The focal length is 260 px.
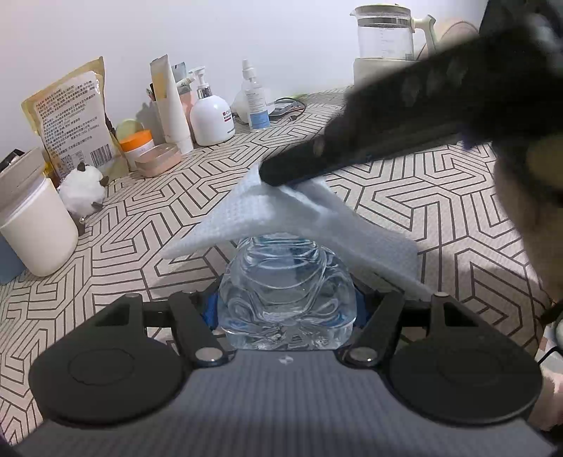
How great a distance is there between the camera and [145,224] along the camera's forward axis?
0.876 ft

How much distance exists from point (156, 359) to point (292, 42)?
0.742m

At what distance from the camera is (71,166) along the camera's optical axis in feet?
1.117

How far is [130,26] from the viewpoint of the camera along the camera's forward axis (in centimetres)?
38.0

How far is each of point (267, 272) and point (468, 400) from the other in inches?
3.82

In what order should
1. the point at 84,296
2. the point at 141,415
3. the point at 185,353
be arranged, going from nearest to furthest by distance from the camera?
1. the point at 141,415
2. the point at 185,353
3. the point at 84,296

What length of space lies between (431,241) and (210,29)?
630 mm

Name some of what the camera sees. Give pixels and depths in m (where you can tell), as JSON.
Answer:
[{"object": "white cloth", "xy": [267, 214]}, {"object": "clear bottle", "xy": [286, 299]}, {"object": "worktop", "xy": [440, 197], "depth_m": 0.229}]

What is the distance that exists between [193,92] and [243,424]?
488 millimetres

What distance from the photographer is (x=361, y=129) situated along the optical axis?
7.7cm

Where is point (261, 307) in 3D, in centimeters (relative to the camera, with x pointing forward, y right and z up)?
(11.6, -1.3, -3.8)

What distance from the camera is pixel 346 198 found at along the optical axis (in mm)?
259

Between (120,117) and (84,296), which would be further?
(120,117)

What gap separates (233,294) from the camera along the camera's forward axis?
117mm

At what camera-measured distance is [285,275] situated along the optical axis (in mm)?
120

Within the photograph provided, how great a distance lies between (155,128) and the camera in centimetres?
48.0

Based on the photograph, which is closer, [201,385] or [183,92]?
[201,385]

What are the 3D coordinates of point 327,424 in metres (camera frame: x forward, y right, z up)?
(0.039, 0.007, -0.038)
